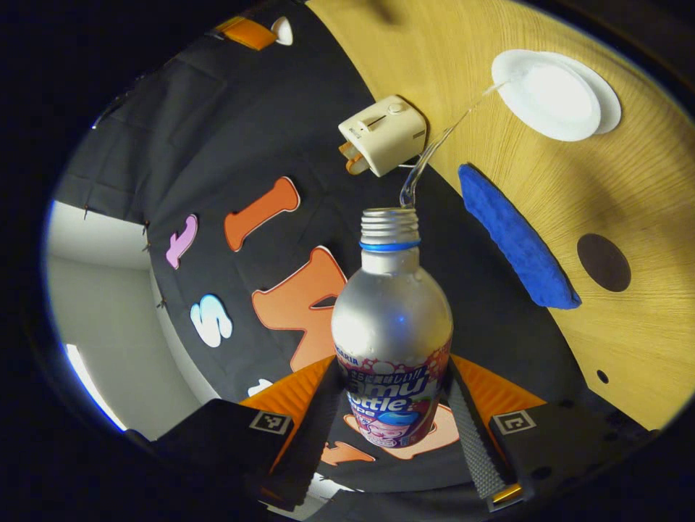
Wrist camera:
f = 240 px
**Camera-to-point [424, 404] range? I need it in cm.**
Approx. 9.4 centimeters.

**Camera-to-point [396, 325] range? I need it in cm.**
Approx. 8.4 centimeters.

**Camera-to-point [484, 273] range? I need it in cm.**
Approx. 48.1 centimeters.

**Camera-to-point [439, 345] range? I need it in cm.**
Approx. 8.5 centimeters.

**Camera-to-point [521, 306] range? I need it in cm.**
Approx. 42.6 centimeters.

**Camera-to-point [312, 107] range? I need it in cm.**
Approx. 60.1 centimeters.

